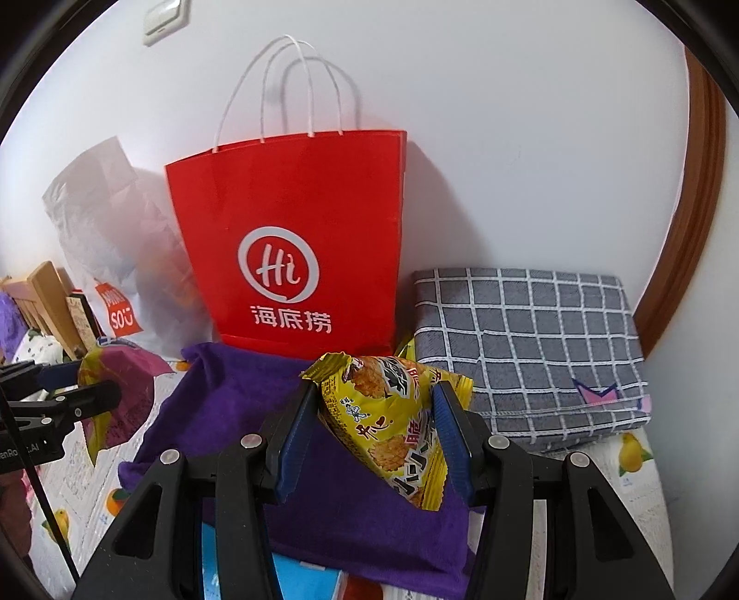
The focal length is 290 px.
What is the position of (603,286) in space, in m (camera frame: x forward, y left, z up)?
(0.321, -0.338, 0.041)

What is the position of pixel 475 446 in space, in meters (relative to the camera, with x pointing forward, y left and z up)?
(0.070, -0.028, -0.036)

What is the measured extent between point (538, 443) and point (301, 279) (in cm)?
28.6

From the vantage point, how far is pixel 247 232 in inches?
9.22

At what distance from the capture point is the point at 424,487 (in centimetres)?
10.3

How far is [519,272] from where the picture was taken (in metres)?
0.346

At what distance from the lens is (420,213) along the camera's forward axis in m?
0.329

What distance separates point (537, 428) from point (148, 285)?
1.497ft

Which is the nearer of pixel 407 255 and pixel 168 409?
pixel 168 409

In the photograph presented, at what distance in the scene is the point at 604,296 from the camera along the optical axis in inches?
12.50

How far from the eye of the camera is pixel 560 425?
0.235 meters

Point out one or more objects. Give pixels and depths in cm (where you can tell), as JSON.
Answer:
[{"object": "light switch", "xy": [159, 16]}, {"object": "folded grey checked cloth", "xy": [530, 350], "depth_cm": 30.1}]

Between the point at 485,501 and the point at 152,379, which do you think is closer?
the point at 485,501

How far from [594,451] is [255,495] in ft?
1.218

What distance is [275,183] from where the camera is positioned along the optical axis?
0.670 ft

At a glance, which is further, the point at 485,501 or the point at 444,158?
the point at 444,158

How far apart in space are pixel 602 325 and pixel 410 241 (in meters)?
0.300

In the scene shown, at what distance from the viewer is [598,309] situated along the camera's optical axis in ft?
1.033
